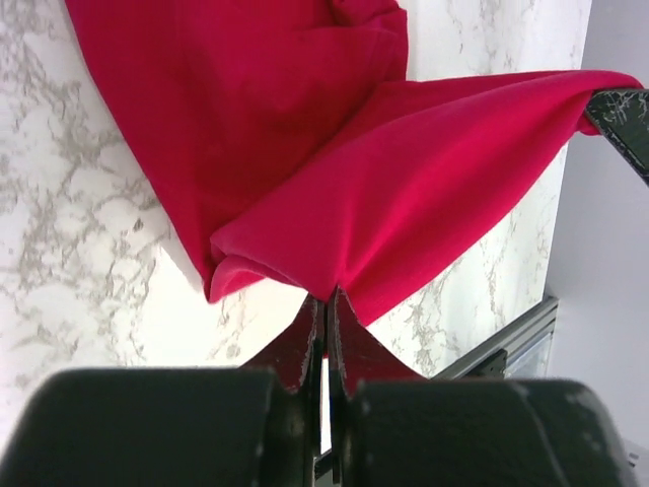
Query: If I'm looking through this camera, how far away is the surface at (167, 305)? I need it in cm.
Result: Close to 27.3 cm.
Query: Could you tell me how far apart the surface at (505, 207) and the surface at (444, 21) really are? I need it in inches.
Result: roughly 10.6 in
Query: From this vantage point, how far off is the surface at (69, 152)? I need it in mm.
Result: 215 mm from the camera.
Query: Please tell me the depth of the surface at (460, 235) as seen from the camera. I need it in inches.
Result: About 7.1 in from the camera.
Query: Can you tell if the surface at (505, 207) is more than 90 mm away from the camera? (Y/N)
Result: Y
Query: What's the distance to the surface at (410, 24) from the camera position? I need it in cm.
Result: Depth: 34.9 cm.
